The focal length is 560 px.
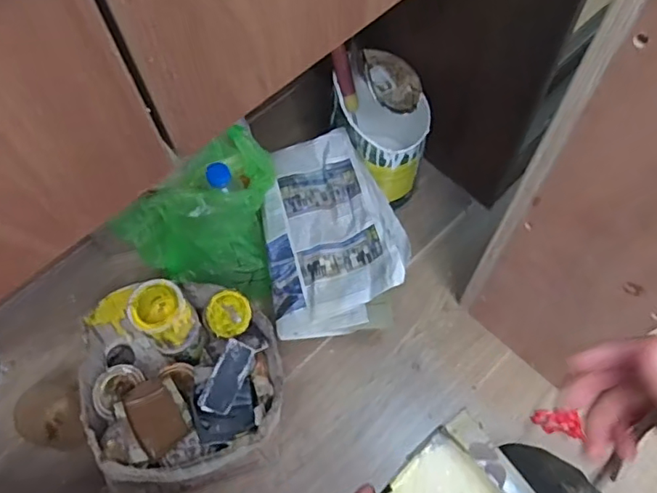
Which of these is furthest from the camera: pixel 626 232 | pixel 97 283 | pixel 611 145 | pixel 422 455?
pixel 97 283

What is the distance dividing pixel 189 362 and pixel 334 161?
345 millimetres

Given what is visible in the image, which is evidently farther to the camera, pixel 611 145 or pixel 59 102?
pixel 611 145

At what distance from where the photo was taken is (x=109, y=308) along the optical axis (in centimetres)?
76.0

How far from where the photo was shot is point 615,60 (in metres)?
0.394

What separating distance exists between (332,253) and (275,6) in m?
0.499

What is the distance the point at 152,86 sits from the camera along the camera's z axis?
0.825 feet

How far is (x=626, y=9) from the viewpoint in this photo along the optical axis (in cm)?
36.4

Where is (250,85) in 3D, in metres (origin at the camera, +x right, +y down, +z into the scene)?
(-0.042, -0.086, 0.301)

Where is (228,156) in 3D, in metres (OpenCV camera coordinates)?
(-0.129, -0.115, 0.719)

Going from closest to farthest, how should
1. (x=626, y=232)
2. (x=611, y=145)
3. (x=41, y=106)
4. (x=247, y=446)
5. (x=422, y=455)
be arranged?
(x=41, y=106) < (x=422, y=455) < (x=611, y=145) < (x=626, y=232) < (x=247, y=446)

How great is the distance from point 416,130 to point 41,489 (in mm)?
698

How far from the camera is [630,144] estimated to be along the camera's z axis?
0.432 metres

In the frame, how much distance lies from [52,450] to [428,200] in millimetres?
669

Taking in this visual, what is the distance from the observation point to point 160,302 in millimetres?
759

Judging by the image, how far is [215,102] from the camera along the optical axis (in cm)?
29.0

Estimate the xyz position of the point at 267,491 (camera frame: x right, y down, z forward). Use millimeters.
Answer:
(-81, 321, 736)

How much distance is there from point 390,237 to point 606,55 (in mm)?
376

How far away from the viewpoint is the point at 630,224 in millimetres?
486

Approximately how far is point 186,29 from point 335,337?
62.1cm

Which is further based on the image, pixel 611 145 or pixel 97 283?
pixel 97 283

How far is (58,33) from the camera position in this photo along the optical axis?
0.203 metres

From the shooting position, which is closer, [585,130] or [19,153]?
[19,153]
